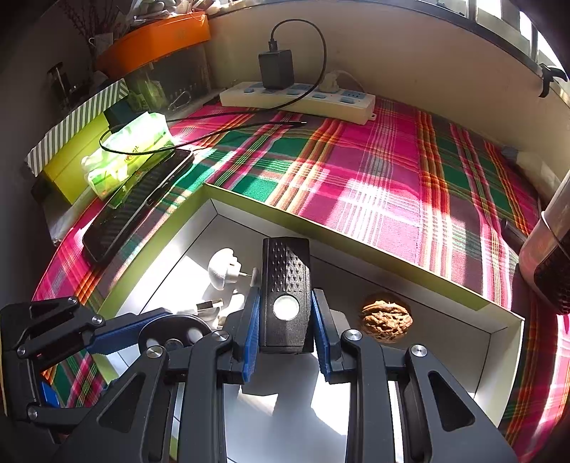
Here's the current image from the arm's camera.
Who is nearer to the camera, the point at (241, 67) or the point at (144, 167)?
Answer:
the point at (144, 167)
distance from camera to the point at (359, 306)?
Answer:
about 12.3 cm
Less than 10 cm between the lens and the point at (441, 391)? Yes or no?
Answer:
yes
Camera-to-point at (427, 340) range?
Answer:
about 10.3 cm
Estimate the distance from the camera to the point at (119, 148).
Answer:
about 21.1 cm
